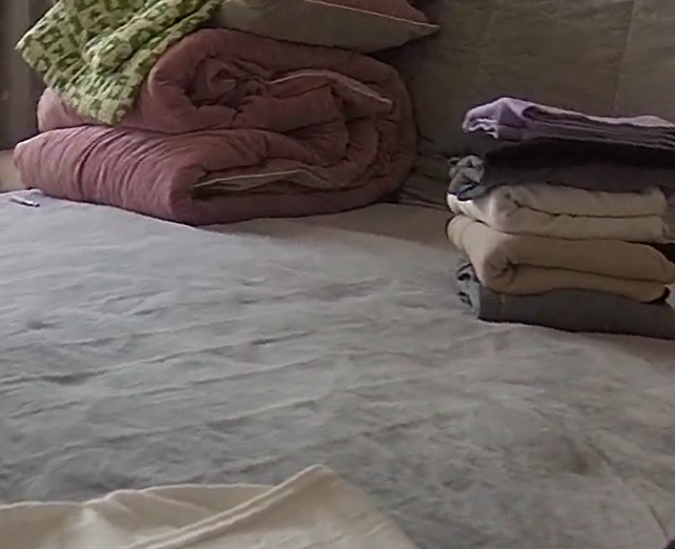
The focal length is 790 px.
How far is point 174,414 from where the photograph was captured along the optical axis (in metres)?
0.413

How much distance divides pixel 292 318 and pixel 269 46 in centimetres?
71.6

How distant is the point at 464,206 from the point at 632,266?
17.7 cm

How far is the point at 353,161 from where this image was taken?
1316mm

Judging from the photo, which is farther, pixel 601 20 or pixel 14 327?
pixel 601 20

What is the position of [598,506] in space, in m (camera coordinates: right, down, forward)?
(0.127, 0.100, 0.348)

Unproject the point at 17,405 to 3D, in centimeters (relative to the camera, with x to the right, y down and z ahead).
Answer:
(-17.8, 7.0, 41.1)

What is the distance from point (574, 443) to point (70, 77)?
113.1 cm

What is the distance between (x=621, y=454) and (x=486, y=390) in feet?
0.346

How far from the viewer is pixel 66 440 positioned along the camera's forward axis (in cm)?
37.0

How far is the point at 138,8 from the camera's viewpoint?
51.18 inches

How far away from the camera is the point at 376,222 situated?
1183mm

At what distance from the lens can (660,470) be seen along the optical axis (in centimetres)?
39.8

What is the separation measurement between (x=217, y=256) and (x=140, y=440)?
507 millimetres

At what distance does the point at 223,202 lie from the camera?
1.151 metres

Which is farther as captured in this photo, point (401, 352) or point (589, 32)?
point (589, 32)

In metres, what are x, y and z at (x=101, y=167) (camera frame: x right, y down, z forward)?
(-0.375, -0.184, 1.252)

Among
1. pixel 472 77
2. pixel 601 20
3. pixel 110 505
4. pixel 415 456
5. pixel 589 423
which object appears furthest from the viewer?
pixel 472 77

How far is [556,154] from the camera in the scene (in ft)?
2.192

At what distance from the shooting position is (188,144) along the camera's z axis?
1.151 meters

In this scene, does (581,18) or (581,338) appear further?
(581,18)

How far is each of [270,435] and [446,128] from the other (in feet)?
3.404

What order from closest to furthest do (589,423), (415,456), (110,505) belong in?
(110,505) < (415,456) < (589,423)
